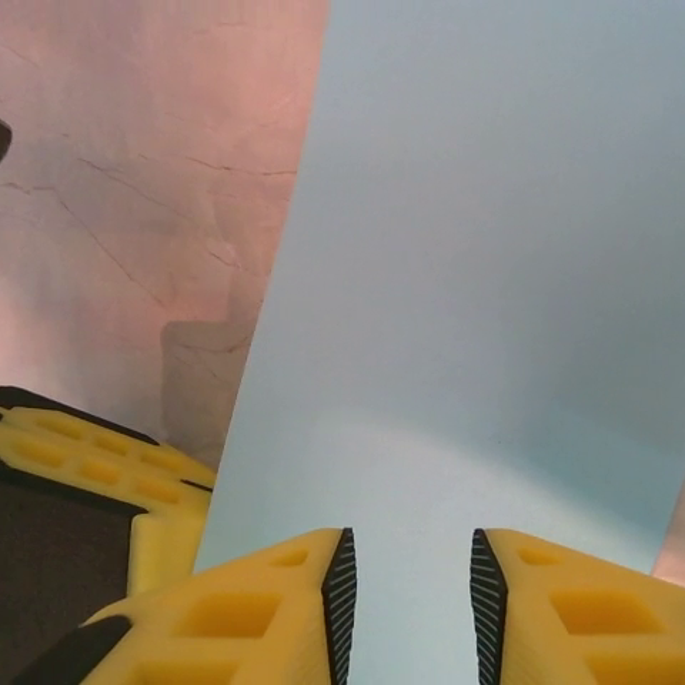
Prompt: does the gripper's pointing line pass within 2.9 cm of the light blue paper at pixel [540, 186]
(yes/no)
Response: No.

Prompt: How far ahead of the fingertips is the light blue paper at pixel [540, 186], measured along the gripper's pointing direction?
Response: Approx. 4.4 cm.

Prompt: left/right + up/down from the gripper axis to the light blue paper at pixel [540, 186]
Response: Right 2.5 cm / up 5.2 cm.

